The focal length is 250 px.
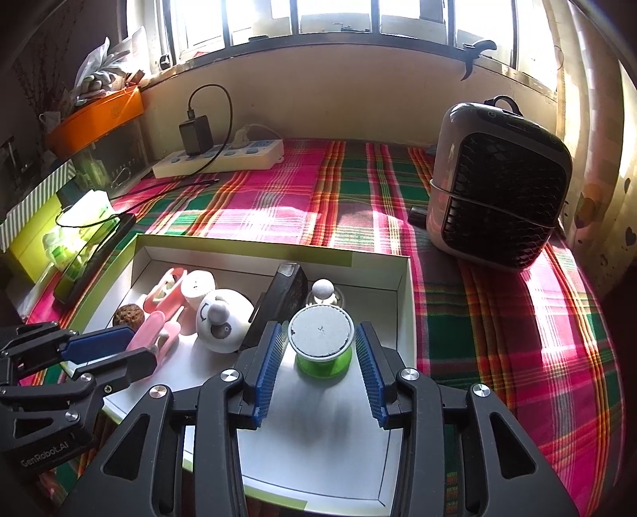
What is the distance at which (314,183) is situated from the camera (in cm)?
29.9

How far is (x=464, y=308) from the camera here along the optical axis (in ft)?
0.527

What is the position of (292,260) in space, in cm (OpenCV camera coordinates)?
(-1.7, -0.5, 17.0)

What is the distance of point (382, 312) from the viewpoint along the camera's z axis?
162mm

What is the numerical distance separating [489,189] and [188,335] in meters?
0.240

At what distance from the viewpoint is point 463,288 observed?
173 millimetres

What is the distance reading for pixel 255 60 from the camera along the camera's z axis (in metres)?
0.323

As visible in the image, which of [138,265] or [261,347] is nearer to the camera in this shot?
[261,347]

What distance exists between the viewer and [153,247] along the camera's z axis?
199mm

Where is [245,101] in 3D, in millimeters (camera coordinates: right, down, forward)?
(-139, -325, 386)

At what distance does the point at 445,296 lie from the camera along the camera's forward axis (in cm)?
16.9

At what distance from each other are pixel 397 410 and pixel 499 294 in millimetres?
166

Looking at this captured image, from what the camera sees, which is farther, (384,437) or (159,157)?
(159,157)

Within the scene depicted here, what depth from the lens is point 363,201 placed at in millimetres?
265

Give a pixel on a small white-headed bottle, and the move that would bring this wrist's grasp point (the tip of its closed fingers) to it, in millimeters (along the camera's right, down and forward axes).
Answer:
(323,290), offset (3, -23, 10)

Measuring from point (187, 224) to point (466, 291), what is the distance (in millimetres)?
291

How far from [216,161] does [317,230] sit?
23.5 cm

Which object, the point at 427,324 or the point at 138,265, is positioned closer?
the point at 427,324
